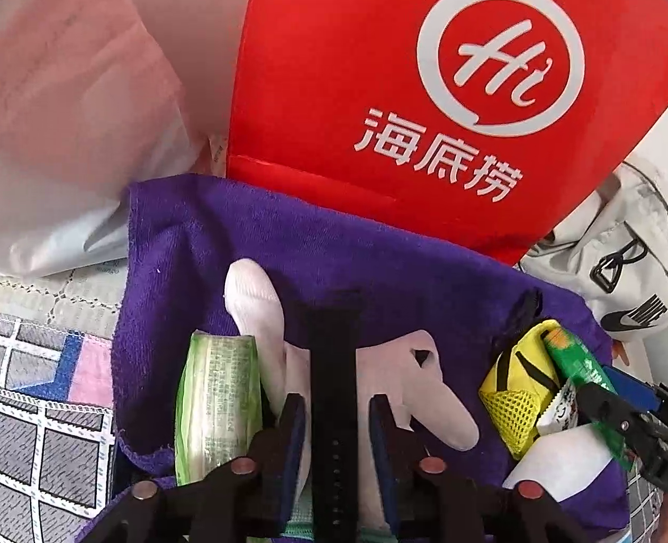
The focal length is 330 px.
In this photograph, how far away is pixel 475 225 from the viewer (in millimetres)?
199

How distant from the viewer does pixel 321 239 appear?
0.616 feet

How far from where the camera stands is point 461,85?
126 mm

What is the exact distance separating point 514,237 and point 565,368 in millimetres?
99

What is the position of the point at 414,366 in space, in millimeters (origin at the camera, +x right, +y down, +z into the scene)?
(41, 47, 156)

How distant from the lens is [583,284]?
0.234 metres

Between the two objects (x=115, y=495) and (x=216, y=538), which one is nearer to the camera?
(x=216, y=538)

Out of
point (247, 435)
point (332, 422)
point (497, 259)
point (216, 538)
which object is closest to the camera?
point (216, 538)

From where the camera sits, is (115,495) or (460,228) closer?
(115,495)

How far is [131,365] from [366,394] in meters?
0.102

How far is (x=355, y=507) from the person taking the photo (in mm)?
111

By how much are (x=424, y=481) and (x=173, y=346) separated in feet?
0.366

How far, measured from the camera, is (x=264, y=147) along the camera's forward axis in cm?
16.6

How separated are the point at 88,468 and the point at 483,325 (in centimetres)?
25.7

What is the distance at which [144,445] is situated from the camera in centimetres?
9.2

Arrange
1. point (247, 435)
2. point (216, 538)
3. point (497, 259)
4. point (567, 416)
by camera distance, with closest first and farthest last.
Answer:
point (216, 538)
point (247, 435)
point (567, 416)
point (497, 259)

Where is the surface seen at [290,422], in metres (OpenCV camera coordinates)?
(-0.014, 0.048, 0.096)

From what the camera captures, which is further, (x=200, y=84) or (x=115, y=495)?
(x=200, y=84)

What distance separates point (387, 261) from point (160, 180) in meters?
0.138

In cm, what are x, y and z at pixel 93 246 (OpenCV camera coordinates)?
(-12.3, -1.8, 13.5)

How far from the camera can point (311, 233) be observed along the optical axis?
0.608ft

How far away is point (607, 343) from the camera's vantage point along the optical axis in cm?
21.3

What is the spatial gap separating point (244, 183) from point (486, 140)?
135 mm
